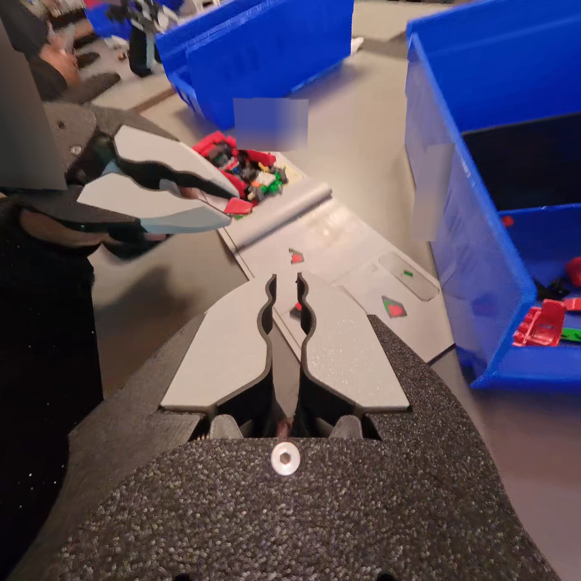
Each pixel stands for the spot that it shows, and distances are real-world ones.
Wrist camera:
point-to-point distance pixel (424,296)–pixel (146,125) ... 242 mm
pixel (146,125) z-depth ... 175 mm
Euclidean pixel (80,302)–pixel (388,91) ... 492 mm
depth of pixel (424,296) ... 191 mm
pixel (81,29) rearward offset from pixel (388,91) ... 875 mm
farther item, pixel (238,44) vs pixel (80,302) ... pixel (238,44)
pixel (77,216) depth estimate ... 150 mm
